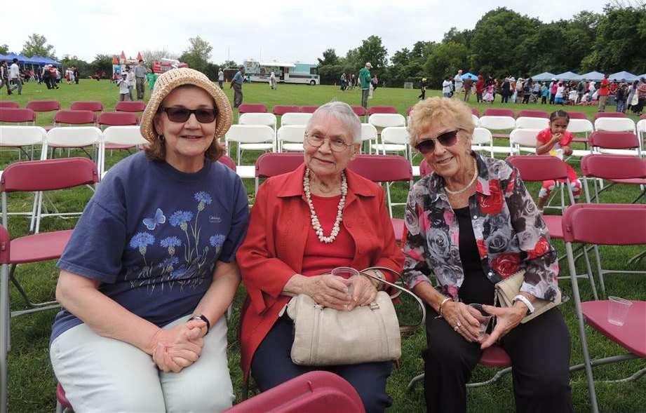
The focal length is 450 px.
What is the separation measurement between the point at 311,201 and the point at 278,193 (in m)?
0.18

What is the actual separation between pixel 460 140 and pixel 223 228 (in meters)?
1.33

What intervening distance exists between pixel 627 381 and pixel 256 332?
2.48 meters

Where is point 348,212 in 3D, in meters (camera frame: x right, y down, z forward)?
(0.13, 0.03, 2.35)

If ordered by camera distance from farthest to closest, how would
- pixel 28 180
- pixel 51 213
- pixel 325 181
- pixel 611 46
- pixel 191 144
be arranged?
pixel 611 46
pixel 51 213
pixel 28 180
pixel 325 181
pixel 191 144

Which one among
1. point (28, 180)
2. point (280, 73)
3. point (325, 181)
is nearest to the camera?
point (325, 181)

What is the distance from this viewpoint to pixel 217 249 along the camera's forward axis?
6.81ft

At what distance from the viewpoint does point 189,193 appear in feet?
6.55

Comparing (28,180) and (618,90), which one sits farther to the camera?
(618,90)

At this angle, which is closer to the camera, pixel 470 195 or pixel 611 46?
pixel 470 195

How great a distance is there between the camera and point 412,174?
405 cm

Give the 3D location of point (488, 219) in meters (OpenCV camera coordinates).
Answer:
(0.87, 0.07, 2.36)

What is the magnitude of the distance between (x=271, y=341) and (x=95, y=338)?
74cm

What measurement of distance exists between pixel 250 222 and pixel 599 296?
11.3 feet

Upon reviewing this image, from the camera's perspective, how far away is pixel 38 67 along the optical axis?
61719 millimetres

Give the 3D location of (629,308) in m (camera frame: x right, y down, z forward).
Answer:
(1.79, 0.60, 2.63)

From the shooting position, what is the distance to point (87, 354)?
5.68ft

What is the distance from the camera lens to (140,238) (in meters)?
1.89

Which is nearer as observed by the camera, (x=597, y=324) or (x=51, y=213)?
(x=597, y=324)

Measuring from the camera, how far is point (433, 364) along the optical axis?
7.16 feet

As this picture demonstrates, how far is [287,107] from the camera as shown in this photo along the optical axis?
10.8m

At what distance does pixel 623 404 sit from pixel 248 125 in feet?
19.1

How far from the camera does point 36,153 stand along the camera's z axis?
10023 mm
